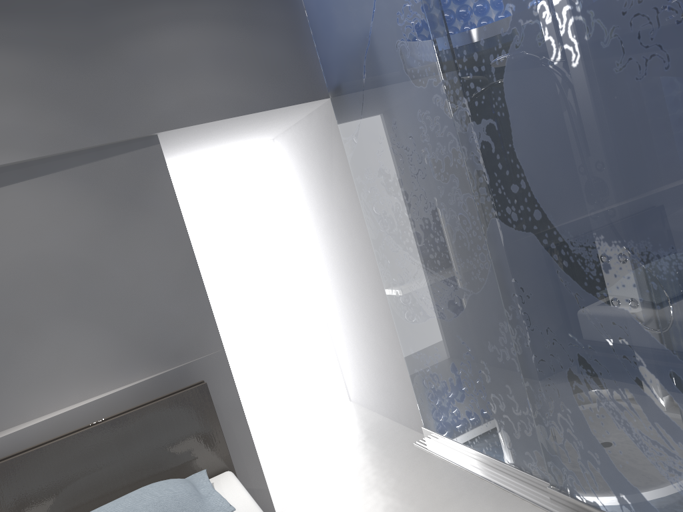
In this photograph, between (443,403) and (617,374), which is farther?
(443,403)

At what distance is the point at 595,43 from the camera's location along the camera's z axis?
1.65 meters

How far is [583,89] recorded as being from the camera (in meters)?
1.72

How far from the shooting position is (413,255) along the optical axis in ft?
9.57

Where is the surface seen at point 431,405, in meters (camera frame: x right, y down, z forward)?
(0.49, 0.81, 3.21)

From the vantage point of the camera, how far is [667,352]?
5.70 ft

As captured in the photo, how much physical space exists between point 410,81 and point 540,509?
1.87m

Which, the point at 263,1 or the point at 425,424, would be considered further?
the point at 425,424

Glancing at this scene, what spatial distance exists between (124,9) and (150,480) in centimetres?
215

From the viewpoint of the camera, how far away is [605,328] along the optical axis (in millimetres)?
1921

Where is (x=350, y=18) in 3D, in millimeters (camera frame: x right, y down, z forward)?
(42, -1120, 2785)

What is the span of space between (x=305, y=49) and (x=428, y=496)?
92.9 inches

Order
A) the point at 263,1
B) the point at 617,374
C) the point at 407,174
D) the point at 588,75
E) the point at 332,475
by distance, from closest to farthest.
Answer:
the point at 588,75 < the point at 617,374 < the point at 407,174 < the point at 263,1 < the point at 332,475

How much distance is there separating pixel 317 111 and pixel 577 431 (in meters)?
2.20

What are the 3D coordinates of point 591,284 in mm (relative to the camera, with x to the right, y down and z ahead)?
(812, 92, 1917)

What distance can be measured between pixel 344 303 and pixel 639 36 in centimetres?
268

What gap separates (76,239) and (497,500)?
222cm

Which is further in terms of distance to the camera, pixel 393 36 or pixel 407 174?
pixel 407 174

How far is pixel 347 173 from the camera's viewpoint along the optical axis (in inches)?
131

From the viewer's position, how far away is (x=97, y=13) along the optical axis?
2730mm

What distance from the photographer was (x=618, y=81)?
1.62 m

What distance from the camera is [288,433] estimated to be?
13.5ft

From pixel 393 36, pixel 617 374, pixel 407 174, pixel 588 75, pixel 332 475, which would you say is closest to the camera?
pixel 588 75
